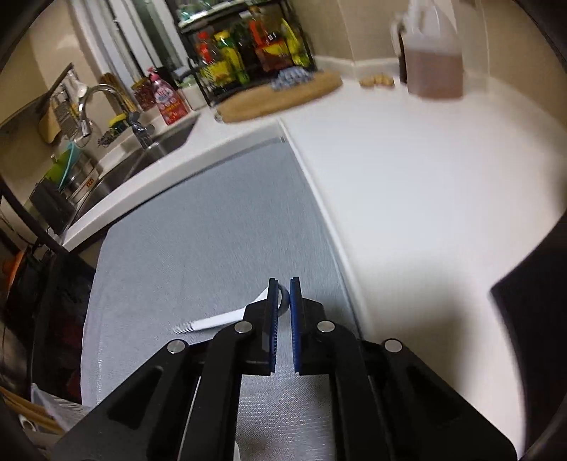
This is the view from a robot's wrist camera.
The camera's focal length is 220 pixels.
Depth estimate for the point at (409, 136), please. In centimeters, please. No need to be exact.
24 centimeters
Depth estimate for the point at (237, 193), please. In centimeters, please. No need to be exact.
33 centimeters
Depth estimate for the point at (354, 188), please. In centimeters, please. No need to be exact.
21 centimeters
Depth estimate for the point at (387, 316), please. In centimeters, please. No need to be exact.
13 centimeters
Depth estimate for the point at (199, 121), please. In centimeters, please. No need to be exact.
59 centimeters
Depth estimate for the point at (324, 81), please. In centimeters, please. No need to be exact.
44 centimeters
